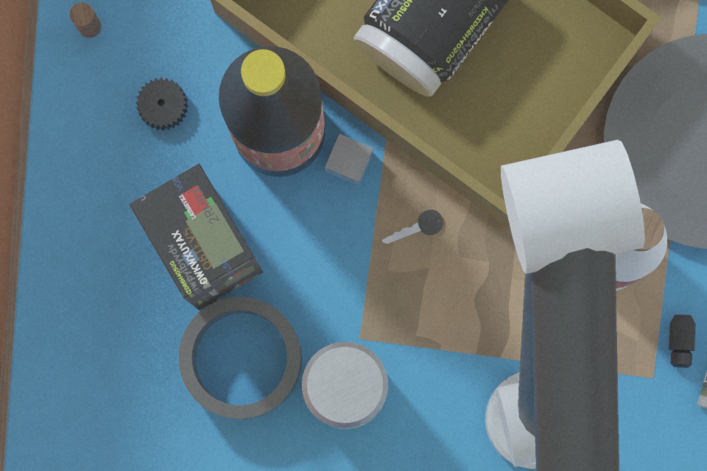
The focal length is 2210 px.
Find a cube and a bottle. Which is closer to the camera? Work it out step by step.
Cube: pixel (349, 160), depth ≈ 179.5 cm
Bottle: pixel (273, 110), depth ≈ 159.5 cm
Comparison: 159.5 < 179.5
Answer: bottle
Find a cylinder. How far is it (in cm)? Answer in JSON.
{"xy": [85, 20], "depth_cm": 178.2}
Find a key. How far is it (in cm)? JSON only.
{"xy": [422, 225], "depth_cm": 181.6}
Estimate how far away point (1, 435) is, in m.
2.592
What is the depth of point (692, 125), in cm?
182.2
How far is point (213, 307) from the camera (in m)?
1.766
